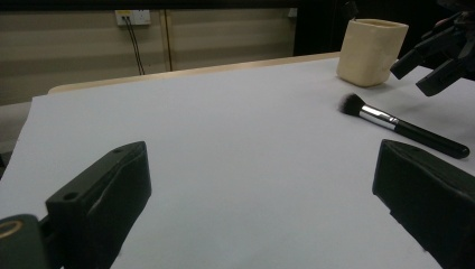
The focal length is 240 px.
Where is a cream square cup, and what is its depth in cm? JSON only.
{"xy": [373, 40], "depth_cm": 41.4}
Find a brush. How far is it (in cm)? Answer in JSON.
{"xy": [353, 107], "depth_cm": 35.9}
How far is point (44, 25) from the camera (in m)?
1.15
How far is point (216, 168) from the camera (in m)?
0.26
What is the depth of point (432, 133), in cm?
30.3
